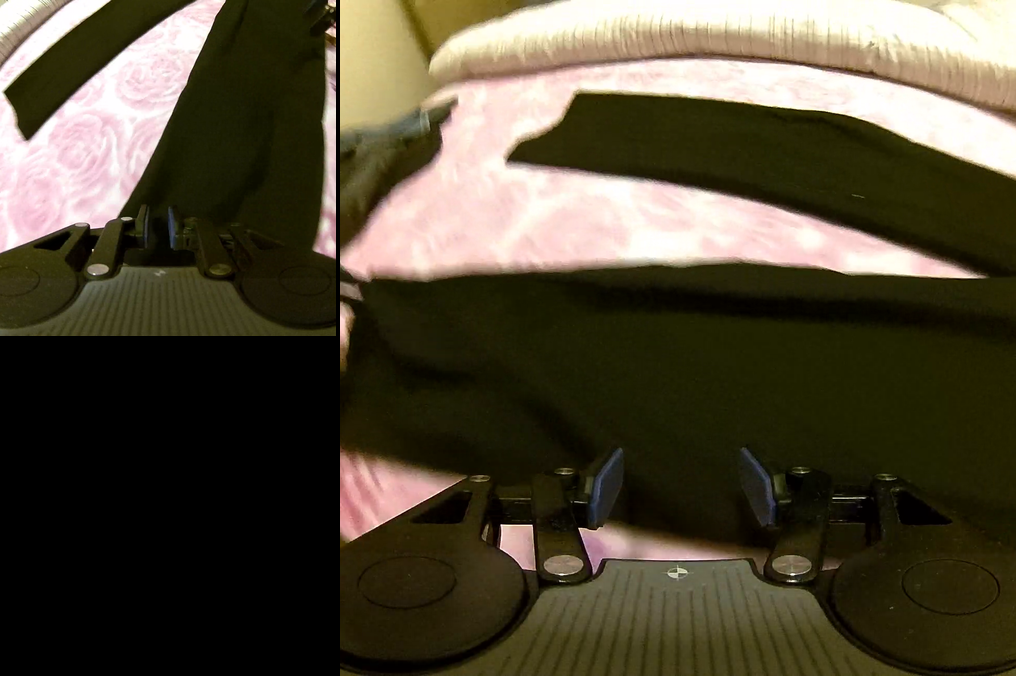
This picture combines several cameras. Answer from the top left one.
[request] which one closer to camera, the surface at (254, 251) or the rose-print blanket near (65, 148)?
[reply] The surface at (254, 251).
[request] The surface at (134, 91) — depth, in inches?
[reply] 10.6 in.
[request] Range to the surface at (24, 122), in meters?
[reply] 0.304 m.
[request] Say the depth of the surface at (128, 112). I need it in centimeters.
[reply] 25.9 cm.
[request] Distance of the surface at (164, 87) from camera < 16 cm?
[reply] No.
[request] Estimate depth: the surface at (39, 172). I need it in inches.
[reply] 10.3 in.
